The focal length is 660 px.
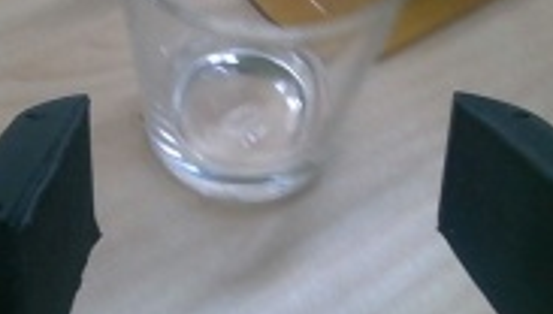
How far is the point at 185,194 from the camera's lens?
0.21 metres

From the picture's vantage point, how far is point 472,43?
254 mm

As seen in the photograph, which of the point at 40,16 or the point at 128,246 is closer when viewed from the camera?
the point at 128,246

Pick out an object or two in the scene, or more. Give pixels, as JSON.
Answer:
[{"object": "glass", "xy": [255, 16]}]

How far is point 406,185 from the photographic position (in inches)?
8.62

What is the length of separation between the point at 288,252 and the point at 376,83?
0.241 ft

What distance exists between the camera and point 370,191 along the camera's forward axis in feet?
0.71

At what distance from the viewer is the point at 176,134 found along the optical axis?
0.22m

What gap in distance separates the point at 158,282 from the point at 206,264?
0.60 inches

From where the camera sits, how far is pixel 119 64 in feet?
0.75

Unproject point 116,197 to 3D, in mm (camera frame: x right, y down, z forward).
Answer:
(-51, 13, 203)

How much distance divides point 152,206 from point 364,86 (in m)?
0.09

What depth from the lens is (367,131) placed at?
227 mm

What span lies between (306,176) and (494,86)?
0.08 metres

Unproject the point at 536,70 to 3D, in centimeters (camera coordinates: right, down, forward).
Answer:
(9.5, -3.2, 25.1)

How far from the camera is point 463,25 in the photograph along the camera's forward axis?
0.849 ft

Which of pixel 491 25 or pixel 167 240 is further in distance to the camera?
pixel 491 25
